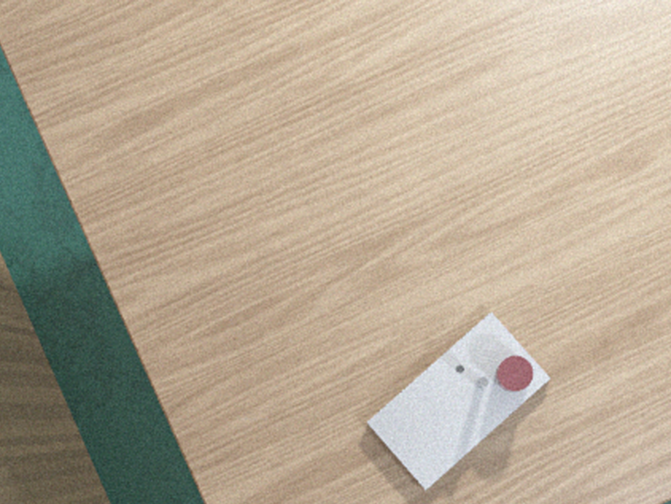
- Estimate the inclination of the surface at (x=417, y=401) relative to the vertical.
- 90°.
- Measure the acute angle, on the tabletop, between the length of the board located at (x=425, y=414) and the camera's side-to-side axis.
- 41°.
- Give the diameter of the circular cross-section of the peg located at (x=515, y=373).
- 3.1 cm.
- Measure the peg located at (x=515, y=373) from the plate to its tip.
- 4.1 cm.
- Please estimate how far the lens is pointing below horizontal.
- 80°.
